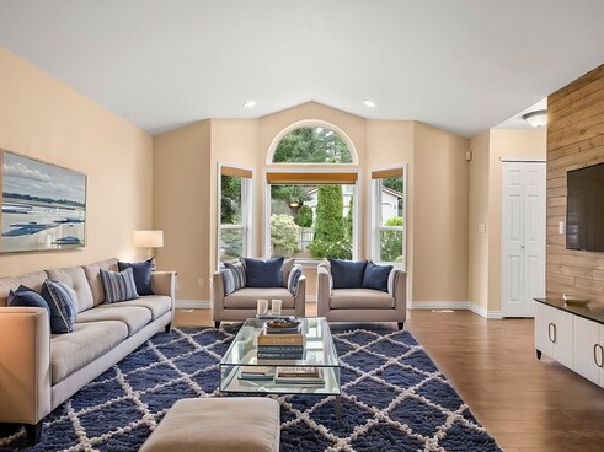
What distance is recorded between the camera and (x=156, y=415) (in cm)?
285

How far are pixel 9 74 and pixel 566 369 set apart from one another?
5.30 metres

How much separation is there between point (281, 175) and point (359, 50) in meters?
2.77

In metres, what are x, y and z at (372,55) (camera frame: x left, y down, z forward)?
(-0.72, -1.74, 4.54)

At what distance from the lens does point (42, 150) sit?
160 inches

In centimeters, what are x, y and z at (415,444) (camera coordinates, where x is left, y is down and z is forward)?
(-64, 123, 249)

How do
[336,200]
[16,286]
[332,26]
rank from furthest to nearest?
[336,200], [332,26], [16,286]

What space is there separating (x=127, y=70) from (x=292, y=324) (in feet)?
9.85

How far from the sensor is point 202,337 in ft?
15.8

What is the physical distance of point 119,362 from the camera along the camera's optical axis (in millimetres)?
3945

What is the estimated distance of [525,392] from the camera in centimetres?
330

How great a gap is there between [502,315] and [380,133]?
123 inches

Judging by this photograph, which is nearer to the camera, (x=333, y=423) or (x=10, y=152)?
(x=333, y=423)

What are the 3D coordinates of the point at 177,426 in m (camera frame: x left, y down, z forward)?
(0.52, 0.84, 1.87)

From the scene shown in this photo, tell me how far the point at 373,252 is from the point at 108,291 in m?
3.87

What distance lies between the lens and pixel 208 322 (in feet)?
18.3

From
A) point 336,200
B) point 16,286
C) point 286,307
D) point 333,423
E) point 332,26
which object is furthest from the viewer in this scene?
point 336,200

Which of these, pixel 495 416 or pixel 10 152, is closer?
pixel 495 416

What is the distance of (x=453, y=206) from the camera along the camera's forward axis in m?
6.51

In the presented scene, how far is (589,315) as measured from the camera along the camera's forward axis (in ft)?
11.0

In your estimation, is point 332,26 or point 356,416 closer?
point 356,416

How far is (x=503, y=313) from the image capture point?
5.88 meters

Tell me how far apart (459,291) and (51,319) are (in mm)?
5282
